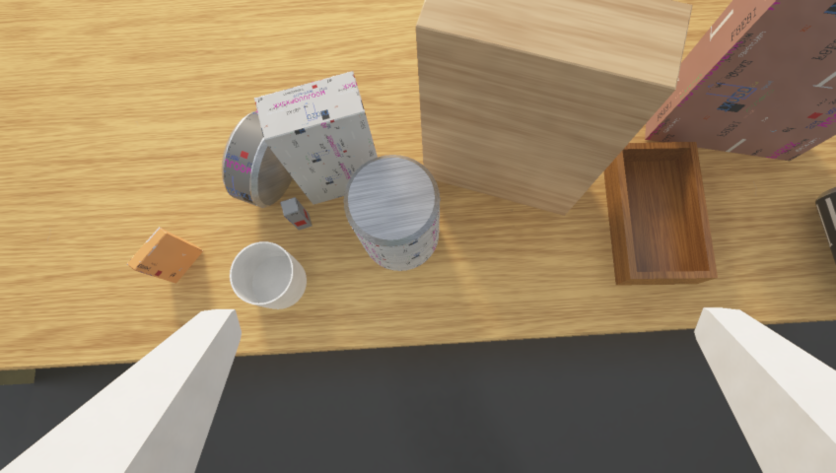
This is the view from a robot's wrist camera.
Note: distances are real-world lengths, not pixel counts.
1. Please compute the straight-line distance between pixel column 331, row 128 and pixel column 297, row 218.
about 121 millimeters
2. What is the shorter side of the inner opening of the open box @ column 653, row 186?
about 62 millimeters
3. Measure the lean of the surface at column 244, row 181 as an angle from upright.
about 42°
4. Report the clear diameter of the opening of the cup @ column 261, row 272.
about 52 millimeters
